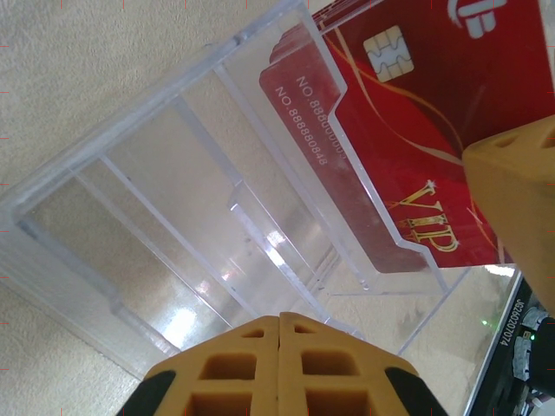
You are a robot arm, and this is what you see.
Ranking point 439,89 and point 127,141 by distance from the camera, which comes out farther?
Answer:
point 127,141
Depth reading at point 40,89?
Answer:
9.1 cm
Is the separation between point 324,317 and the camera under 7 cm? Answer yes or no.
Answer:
no
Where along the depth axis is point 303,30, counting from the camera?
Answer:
8.4 cm
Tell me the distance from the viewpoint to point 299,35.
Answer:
8.6 cm
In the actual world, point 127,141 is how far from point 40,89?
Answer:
2.6 cm
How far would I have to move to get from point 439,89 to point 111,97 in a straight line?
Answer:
9.1 cm
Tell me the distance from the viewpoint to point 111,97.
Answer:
10.2 cm
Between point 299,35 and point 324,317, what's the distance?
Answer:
12.4 cm
